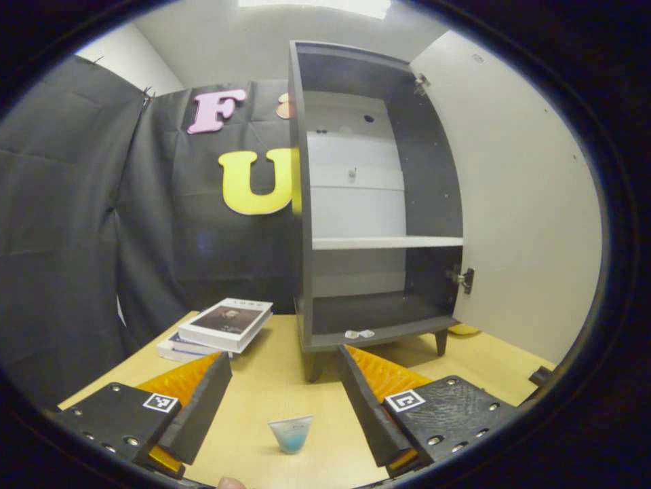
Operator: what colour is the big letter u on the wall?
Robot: the letter u is yellow.
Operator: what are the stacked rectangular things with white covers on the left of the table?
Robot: a stack of books
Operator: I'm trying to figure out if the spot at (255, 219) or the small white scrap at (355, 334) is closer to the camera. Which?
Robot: The small white scrap at (355, 334) is the nearer one.
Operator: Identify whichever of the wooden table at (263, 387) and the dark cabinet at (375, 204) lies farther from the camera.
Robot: I think the dark cabinet.
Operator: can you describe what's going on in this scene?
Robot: a gripper with two jaws is facing a tabletop with a small cup, some books and an open cabinet on it. behind them is a dark cloth backdrop with some colourful letters stuck on it.
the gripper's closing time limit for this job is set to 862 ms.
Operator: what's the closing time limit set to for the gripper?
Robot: 862 ms
